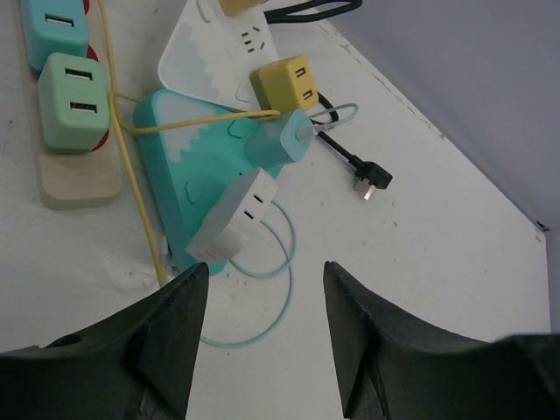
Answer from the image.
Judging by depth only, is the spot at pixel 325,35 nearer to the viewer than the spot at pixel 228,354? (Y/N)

N

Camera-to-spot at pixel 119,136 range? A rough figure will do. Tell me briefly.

Looks like 9 in.

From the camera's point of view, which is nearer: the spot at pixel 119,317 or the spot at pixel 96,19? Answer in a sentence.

The spot at pixel 119,317 is nearer.

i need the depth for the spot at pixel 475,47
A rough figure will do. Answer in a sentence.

That's 18 in.

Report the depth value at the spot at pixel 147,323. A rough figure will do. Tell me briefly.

Approximately 3 in.

